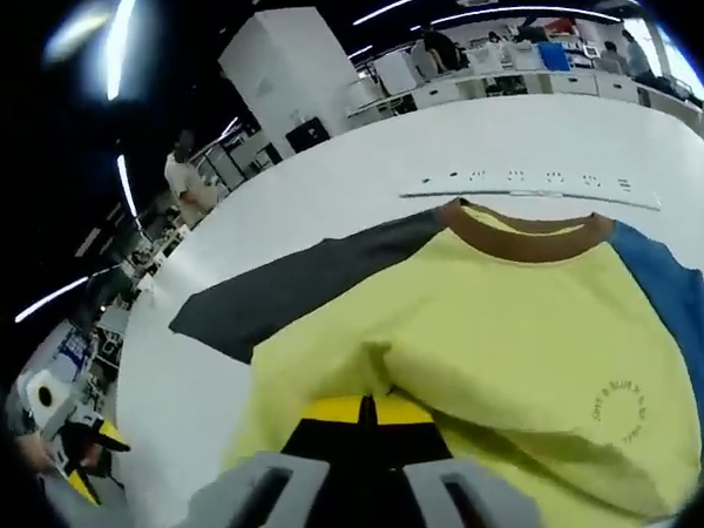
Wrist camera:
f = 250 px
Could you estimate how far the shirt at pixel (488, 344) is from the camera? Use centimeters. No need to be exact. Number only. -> 11
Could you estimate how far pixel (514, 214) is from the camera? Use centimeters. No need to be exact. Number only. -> 17
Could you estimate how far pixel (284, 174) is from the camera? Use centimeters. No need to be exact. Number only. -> 83
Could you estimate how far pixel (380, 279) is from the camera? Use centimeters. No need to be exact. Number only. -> 18
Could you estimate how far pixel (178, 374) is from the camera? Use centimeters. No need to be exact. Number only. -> 24
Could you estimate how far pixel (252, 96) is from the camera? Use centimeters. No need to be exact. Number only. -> 237
